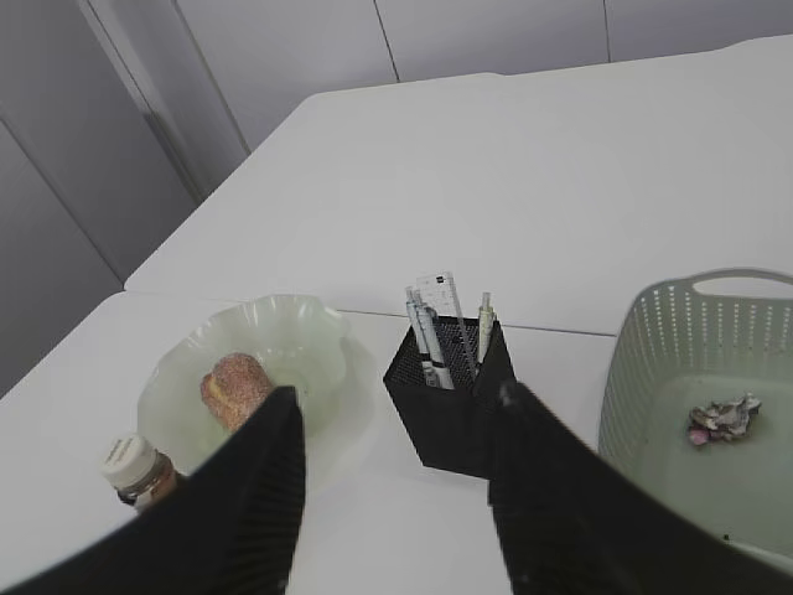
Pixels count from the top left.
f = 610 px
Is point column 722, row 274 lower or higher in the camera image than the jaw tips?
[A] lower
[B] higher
[B] higher
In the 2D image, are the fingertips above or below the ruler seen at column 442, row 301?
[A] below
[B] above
[A] below
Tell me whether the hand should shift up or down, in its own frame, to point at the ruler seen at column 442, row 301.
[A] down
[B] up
[A] down
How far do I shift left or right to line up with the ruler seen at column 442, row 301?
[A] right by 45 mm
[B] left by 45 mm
[A] right by 45 mm
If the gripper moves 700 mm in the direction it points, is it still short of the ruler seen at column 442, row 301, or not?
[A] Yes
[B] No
[B] No
